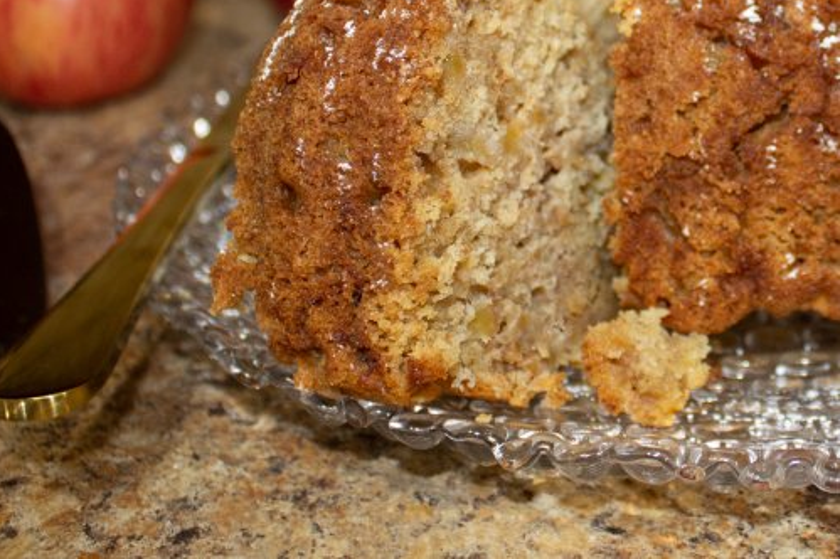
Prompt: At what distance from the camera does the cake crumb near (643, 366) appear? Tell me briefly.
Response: That's 429 mm.

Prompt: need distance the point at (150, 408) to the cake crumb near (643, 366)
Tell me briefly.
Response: Approximately 110 mm.

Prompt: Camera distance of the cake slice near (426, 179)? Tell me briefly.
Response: 414 mm or so.

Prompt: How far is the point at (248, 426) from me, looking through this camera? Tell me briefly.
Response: 446 mm.

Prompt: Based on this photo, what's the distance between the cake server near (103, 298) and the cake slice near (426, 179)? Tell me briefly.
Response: Straight line: 84 mm.

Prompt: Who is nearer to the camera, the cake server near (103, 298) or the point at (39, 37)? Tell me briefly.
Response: It's the cake server near (103, 298).

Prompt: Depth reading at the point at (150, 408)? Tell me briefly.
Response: I'd say 454 mm.

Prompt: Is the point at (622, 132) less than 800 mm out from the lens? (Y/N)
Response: Y.

